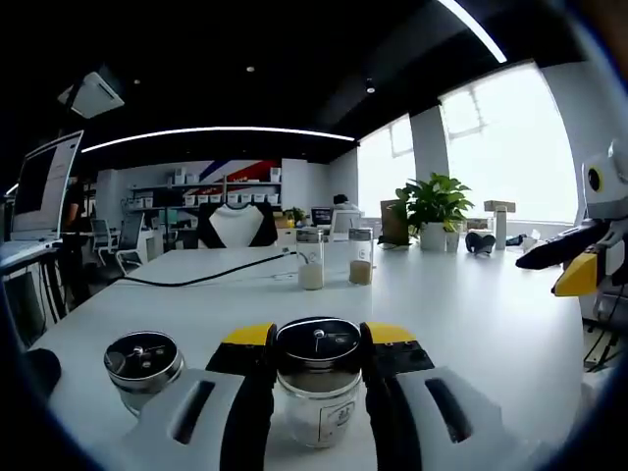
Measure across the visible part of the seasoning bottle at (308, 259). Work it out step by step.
Physical size ≈ 4.8 cm
Edge pixels: (298, 259), (323, 259)
Apparent size = 323 - 298 = 25 px
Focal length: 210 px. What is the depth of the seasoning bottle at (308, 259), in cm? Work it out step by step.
Depth = focal length · physical size / apparent size = 210 · 4.8 / 25 = 40.3 cm
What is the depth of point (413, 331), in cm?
22.6
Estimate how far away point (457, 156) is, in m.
2.098
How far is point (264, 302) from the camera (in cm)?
33.4
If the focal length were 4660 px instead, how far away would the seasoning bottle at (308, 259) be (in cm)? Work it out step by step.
Depth = focal length · physical size / apparent size = 4660 · 4.8 / 25 = 894.7 cm
